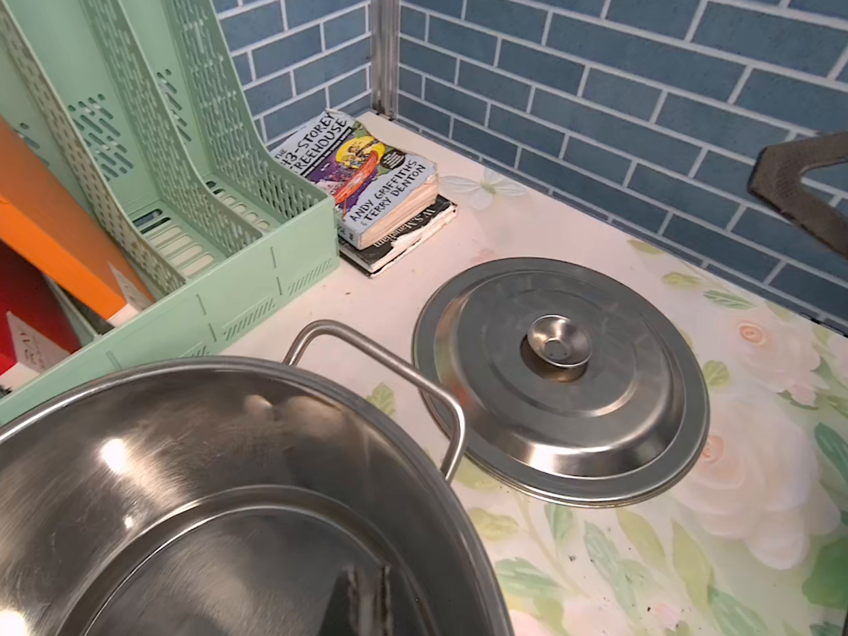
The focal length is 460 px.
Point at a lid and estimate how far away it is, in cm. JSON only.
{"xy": [623, 388], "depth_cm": 40.2}
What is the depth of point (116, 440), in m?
0.249
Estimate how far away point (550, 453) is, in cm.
37.5
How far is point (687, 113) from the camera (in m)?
0.505
